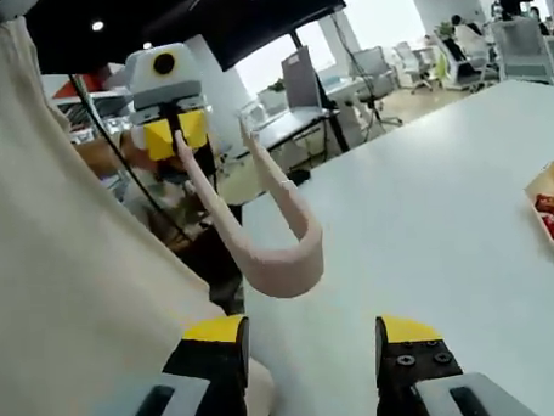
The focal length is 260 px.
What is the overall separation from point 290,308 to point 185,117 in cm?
29.2

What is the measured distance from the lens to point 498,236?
252 millimetres

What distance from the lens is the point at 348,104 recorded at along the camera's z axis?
231.9 cm

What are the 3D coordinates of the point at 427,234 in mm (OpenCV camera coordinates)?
(221, 41, 335)

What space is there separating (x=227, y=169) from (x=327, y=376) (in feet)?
14.659

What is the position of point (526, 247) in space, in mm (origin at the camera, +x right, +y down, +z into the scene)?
(315, 56, 210)

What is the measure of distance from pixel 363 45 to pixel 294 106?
428.7cm

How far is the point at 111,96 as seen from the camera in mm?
2041

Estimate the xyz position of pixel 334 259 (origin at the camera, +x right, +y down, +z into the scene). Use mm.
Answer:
(91, 83, 398)

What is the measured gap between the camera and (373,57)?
2405 mm

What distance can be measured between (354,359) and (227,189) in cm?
354.0

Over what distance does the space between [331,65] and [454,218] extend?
4731 millimetres

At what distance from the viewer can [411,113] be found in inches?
112.34

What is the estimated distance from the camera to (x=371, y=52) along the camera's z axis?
7.905ft

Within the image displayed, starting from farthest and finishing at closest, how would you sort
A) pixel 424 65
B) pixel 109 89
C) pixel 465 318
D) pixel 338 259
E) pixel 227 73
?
pixel 227 73 → pixel 424 65 → pixel 109 89 → pixel 338 259 → pixel 465 318

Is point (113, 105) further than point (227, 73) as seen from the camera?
No

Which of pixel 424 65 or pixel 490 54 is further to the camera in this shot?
pixel 424 65

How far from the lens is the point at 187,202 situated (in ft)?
4.045

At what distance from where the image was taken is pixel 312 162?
2999 mm

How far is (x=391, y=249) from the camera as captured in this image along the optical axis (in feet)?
1.148

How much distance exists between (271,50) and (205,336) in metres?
4.725

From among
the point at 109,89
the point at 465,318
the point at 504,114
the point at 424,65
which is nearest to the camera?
the point at 465,318

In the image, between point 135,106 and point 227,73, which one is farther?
point 227,73
